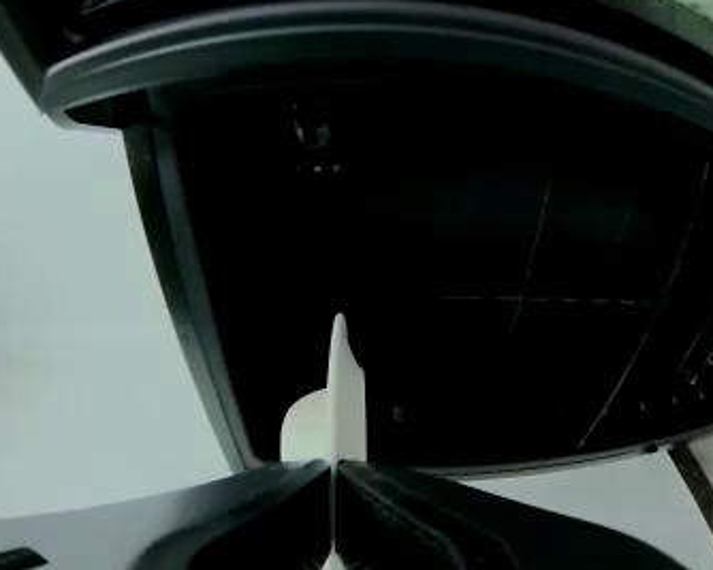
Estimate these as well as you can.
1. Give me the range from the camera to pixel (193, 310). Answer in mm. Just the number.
191
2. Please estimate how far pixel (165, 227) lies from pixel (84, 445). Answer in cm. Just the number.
82.1
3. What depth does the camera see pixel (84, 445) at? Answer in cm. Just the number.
58.4
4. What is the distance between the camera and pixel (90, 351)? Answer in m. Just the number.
0.812
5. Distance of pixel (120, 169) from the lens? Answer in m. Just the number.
0.573
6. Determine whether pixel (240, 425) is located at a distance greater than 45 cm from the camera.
Nope.
